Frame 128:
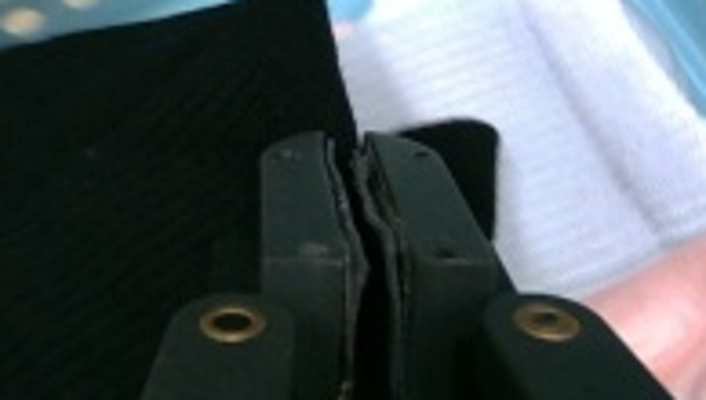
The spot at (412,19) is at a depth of 0.173 meters.
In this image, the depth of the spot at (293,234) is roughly 0.085 meters.
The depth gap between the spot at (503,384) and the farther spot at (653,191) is 0.091 meters.
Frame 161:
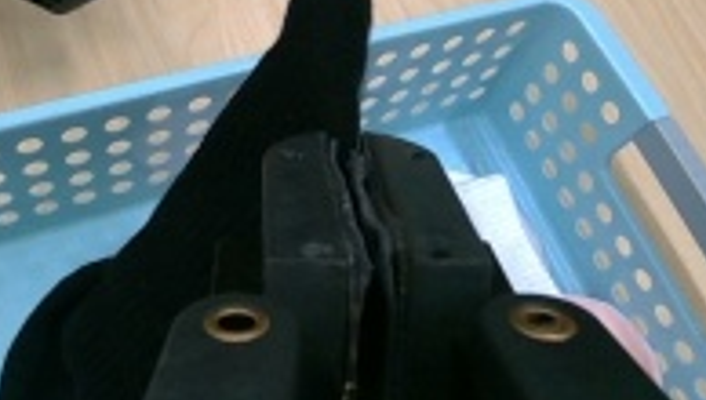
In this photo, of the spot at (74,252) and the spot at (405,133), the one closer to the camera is the spot at (74,252).
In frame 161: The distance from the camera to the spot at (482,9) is 0.307 meters.
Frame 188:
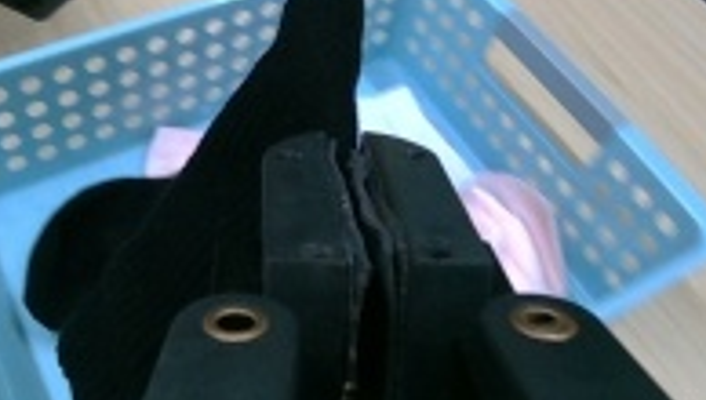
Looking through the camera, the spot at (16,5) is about 0.396 meters away.
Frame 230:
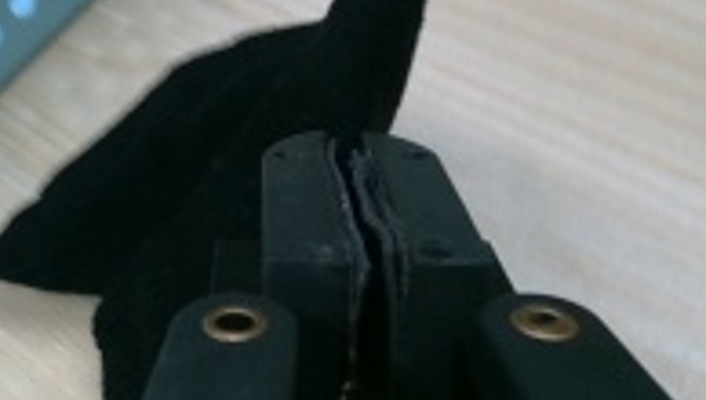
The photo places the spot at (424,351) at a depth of 0.080 meters.
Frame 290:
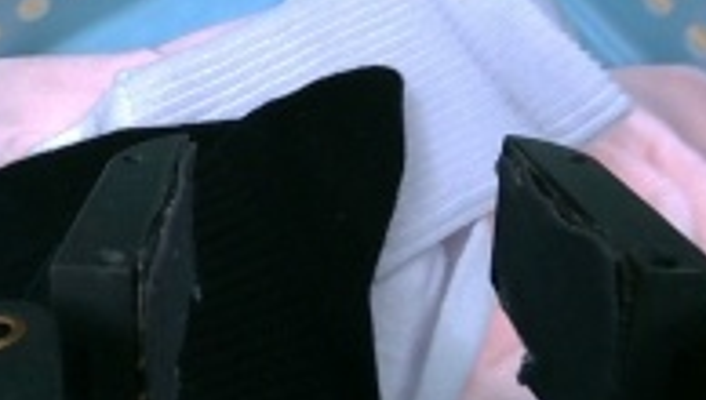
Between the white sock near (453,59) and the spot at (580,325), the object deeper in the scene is the white sock near (453,59).
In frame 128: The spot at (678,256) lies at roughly 0.173 meters from the camera.
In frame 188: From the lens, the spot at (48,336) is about 0.342 meters away.
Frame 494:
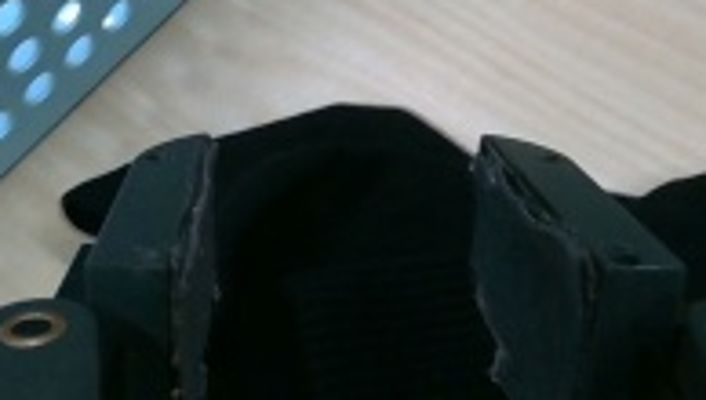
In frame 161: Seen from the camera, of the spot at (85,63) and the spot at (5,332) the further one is the spot at (85,63).
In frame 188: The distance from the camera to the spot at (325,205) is 0.091 meters.
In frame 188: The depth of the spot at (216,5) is 0.359 meters.
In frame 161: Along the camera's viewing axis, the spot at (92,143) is 0.271 meters out.
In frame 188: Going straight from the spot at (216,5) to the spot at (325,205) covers 0.289 meters.
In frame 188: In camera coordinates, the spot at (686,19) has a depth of 0.540 meters.
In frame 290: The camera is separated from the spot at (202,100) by 0.179 meters.
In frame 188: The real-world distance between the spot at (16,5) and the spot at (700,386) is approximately 0.387 meters.
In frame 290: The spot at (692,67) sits 0.205 meters from the camera.
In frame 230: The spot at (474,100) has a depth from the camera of 0.236 meters.
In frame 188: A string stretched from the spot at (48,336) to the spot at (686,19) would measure 0.444 meters.
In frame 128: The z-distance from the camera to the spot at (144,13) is 0.195 meters.
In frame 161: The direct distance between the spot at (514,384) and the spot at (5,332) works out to 0.272 meters.
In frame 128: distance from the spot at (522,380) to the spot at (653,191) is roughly 0.105 meters
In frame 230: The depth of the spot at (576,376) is 0.068 meters.
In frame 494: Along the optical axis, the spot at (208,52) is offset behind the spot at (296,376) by 0.050 meters.
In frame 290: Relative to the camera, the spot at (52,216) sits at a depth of 0.177 meters.
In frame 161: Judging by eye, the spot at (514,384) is 0.068 meters from the camera.
